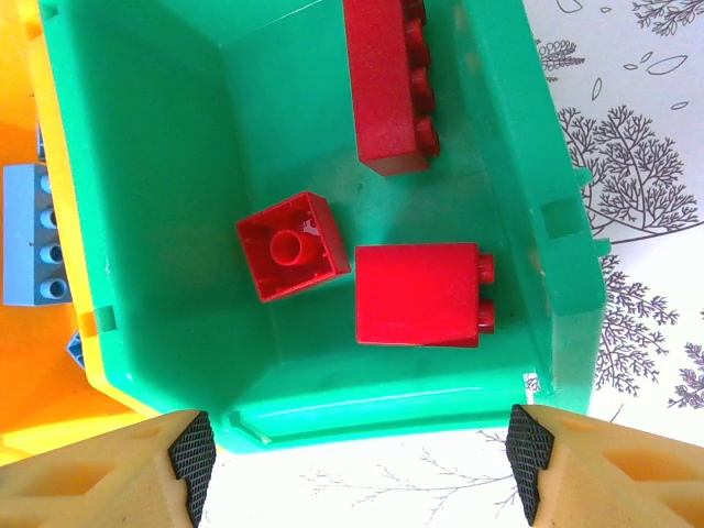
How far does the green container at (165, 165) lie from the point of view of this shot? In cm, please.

Somewhere near 14 centimeters.

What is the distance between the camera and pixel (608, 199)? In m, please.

The depth is 0.15 meters.

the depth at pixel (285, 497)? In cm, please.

It's 19 centimeters away.

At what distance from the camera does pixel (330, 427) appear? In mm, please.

142 millimeters from the camera.

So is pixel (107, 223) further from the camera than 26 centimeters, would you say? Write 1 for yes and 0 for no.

0

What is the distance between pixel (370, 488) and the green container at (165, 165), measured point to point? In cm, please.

About 15 centimeters.

